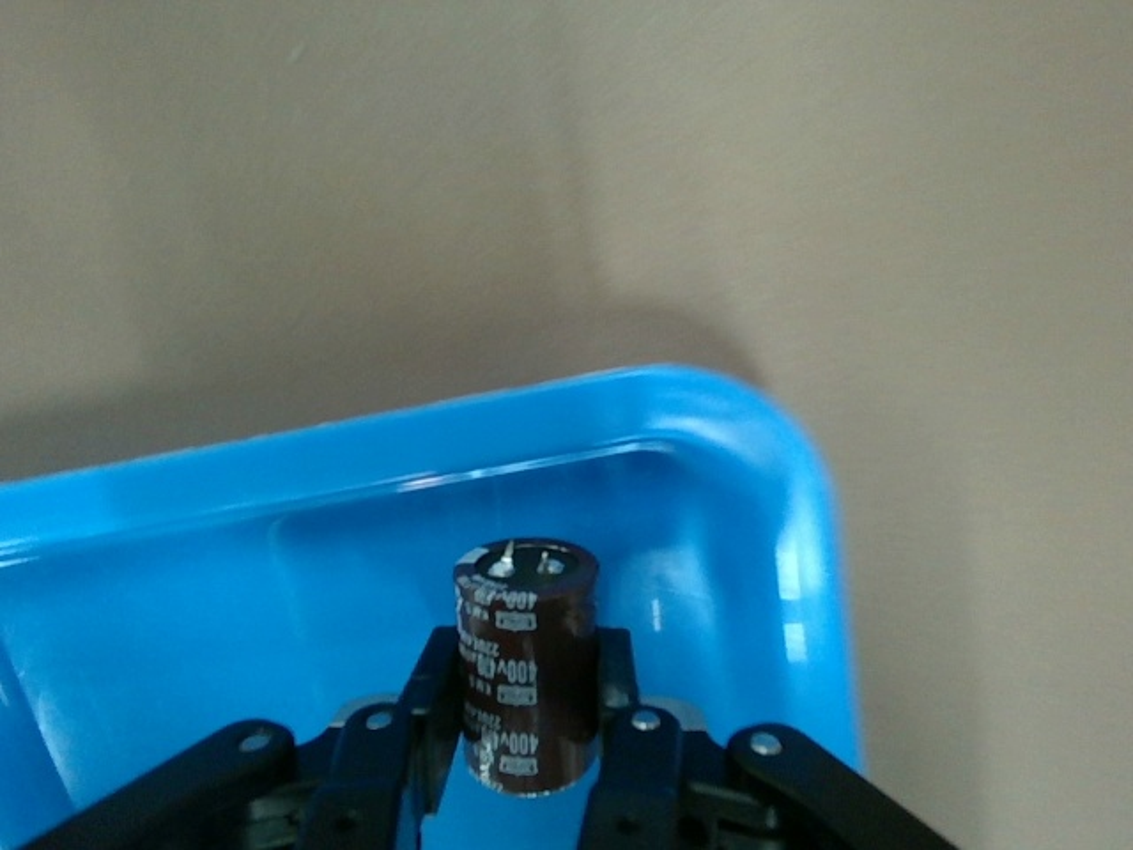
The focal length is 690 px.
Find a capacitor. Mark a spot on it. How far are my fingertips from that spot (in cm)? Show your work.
Where the fingertips would meet: at (529, 692), depth ≈ 16.4 cm
Capacitor: at (524, 656), depth ≈ 12.7 cm
Forward = object depth - fingertip depth = 12.7 - 16.4 = -3.7 cm
Right of the fingertips ≈ 0.2 cm
Down from the fingertips ≈ -2.1 cm
Total distance = √(forward² + right² + down²) = √((-3.7)² + 0.2² + (-2.1)²) = 4.3 cm
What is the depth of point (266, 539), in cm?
17.5
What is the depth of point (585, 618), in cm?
13.3
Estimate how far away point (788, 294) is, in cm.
16.0
